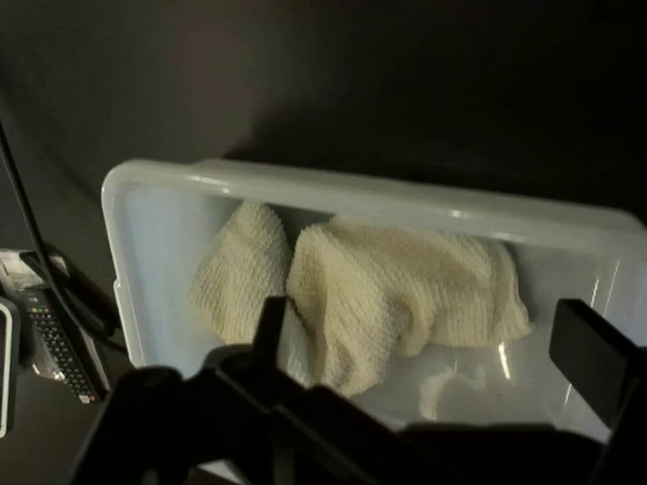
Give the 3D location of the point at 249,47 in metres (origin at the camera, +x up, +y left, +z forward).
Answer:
(0.142, 0.054, 0.362)

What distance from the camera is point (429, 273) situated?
32.7cm

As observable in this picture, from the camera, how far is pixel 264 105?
377 mm

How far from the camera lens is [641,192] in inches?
11.44

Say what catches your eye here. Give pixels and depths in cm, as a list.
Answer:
- cloth (407, 290): 32.9 cm

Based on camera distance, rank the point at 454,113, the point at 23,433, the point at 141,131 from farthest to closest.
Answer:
the point at 23,433 → the point at 141,131 → the point at 454,113

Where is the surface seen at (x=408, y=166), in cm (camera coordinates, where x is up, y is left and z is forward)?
(5.3, -6.0, 34.7)

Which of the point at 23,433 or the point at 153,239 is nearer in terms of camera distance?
the point at 153,239

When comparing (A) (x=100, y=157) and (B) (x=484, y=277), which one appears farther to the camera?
(A) (x=100, y=157)

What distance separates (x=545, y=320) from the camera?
34.6 cm

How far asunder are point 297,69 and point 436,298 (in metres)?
0.19

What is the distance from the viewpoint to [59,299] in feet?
1.80

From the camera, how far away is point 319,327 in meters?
0.36

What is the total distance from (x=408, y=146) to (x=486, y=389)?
20.2 centimetres

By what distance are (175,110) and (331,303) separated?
210mm

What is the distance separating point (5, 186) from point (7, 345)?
19.4 centimetres

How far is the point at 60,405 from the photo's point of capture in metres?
0.68

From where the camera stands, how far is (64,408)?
26.59 inches
